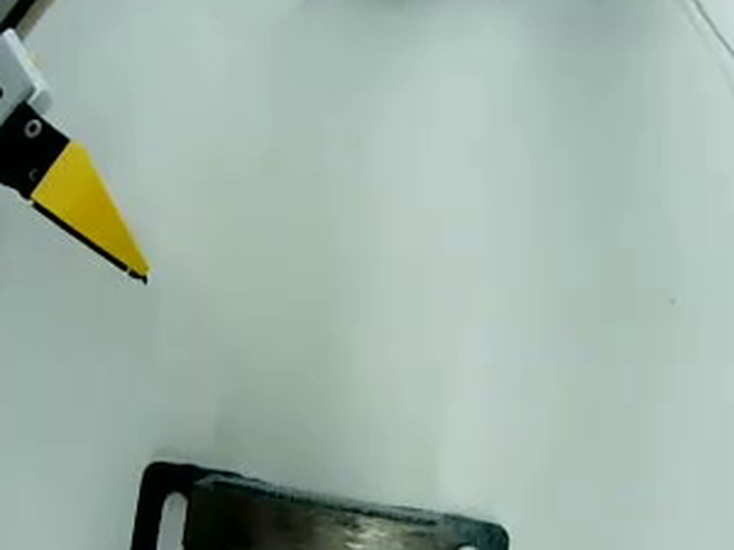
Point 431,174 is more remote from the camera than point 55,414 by 5.2 cm.
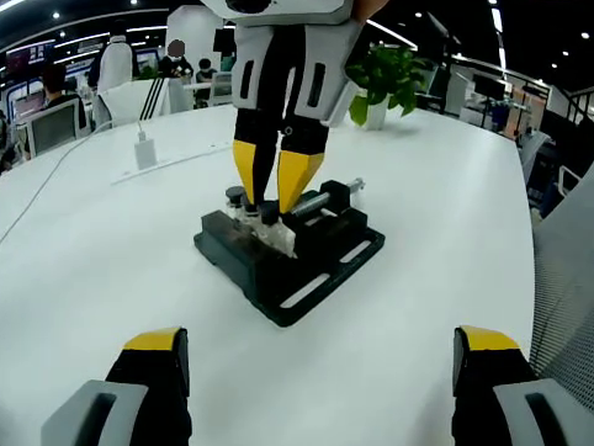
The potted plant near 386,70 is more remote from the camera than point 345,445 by 51.6 cm.
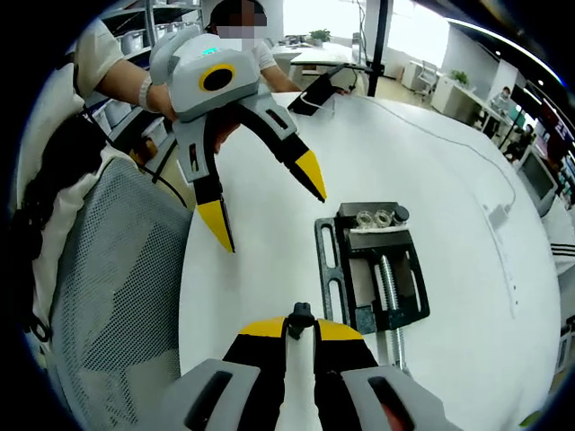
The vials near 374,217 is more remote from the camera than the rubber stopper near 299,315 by 8.6 cm.
